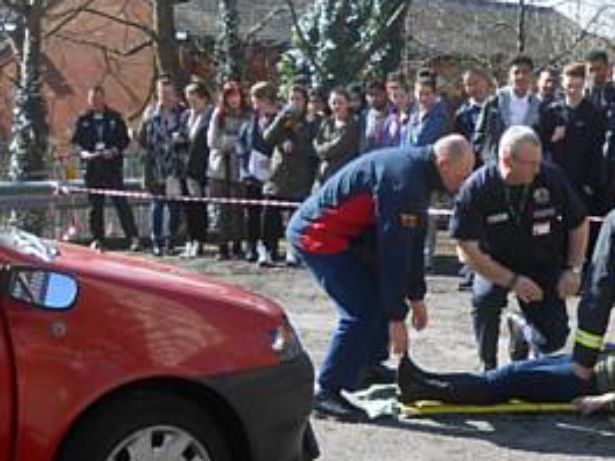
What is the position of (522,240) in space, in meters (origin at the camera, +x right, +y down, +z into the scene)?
(1.21, 0.06, 6.80)

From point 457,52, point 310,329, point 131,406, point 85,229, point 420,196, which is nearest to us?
point 131,406

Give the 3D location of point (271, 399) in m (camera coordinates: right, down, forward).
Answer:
(-0.13, 0.62, 4.50)

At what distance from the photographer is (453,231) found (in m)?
6.73

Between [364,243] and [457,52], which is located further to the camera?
[457,52]

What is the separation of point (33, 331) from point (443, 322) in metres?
6.02

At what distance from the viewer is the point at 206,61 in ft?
128

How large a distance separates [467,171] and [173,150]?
8543mm

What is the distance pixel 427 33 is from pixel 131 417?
4451 centimetres

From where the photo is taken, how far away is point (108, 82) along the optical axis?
48186 millimetres

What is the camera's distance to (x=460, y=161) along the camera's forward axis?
6077 millimetres

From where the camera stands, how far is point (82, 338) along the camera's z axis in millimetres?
4005

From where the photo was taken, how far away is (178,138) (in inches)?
562

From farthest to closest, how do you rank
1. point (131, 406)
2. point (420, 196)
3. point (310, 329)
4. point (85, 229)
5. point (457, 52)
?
point (457, 52), point (85, 229), point (310, 329), point (420, 196), point (131, 406)

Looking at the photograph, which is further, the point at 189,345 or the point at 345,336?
the point at 345,336

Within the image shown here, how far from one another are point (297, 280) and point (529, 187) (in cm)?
537

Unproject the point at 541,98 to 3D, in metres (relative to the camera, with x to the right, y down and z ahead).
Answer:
(2.09, -1.18, 10.79)

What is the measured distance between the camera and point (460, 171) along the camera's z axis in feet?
20.0

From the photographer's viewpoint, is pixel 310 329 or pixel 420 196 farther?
pixel 310 329

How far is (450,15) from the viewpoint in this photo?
5023cm

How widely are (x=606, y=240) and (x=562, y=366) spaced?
2.76ft

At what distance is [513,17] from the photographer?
54.1 metres

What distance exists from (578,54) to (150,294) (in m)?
37.0
